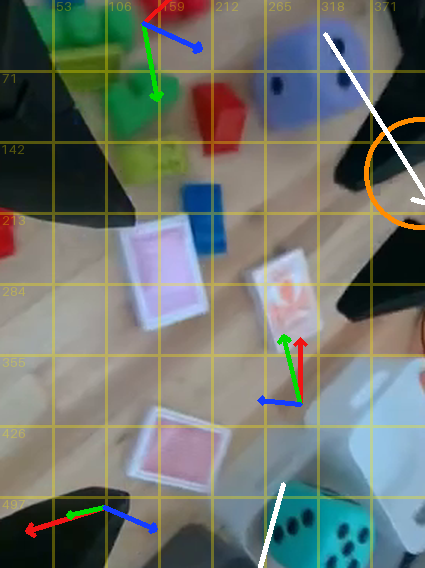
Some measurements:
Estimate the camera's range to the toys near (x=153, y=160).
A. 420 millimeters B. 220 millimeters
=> A. 420 millimeters
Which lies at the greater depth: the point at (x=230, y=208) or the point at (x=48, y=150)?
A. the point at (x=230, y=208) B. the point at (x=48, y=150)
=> A. the point at (x=230, y=208)
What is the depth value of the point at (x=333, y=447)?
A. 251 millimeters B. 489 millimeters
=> B. 489 millimeters
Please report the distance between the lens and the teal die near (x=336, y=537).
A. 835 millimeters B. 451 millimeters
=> B. 451 millimeters
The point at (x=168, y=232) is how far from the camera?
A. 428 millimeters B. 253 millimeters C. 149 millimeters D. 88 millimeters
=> A. 428 millimeters
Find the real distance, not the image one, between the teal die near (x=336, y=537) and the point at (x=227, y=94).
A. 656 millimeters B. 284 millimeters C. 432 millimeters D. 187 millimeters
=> C. 432 millimeters
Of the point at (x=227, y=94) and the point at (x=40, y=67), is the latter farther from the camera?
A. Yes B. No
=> B. No
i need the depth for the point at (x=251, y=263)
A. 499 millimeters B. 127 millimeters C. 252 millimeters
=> A. 499 millimeters
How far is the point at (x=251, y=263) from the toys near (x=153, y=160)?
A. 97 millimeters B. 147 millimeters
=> B. 147 millimeters
